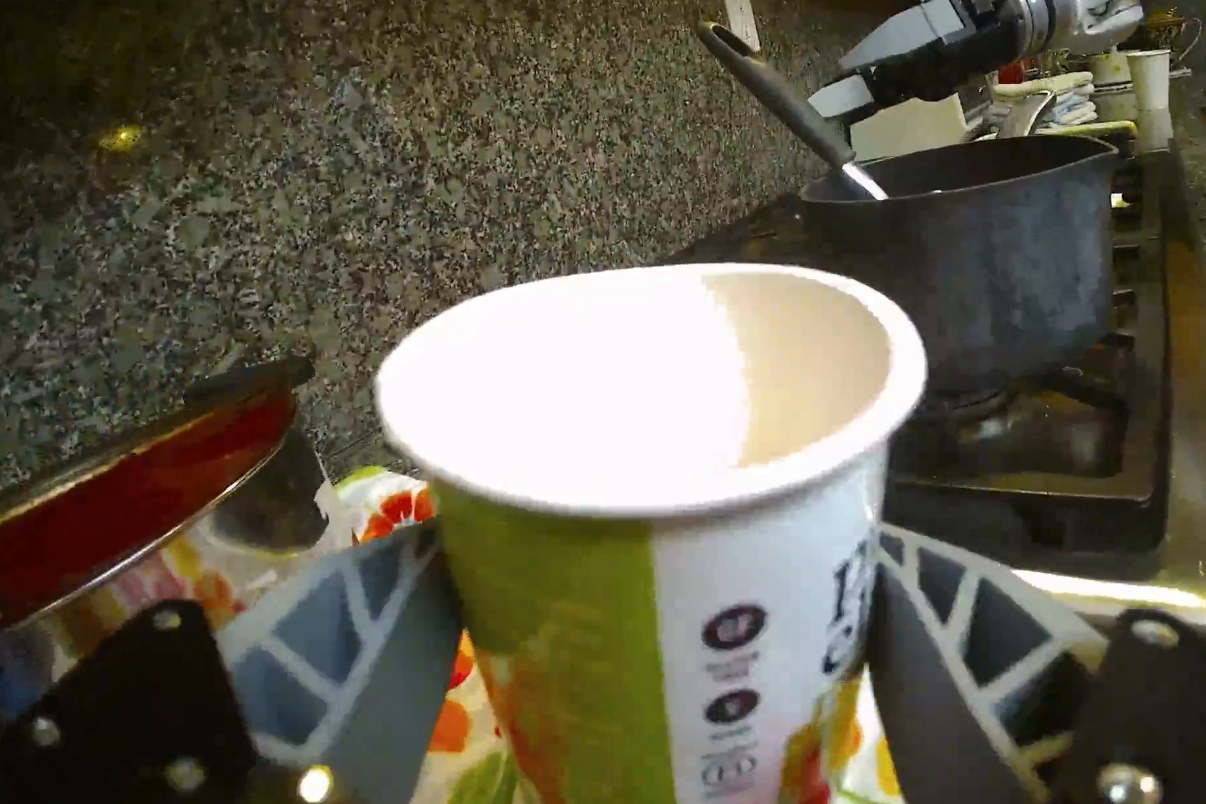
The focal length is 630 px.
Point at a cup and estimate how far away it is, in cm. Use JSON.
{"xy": [649, 448], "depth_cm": 12.8}
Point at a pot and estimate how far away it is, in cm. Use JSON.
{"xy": [987, 241], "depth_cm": 25.1}
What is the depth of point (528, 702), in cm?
8.6
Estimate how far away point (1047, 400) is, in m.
0.28
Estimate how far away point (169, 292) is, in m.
0.41
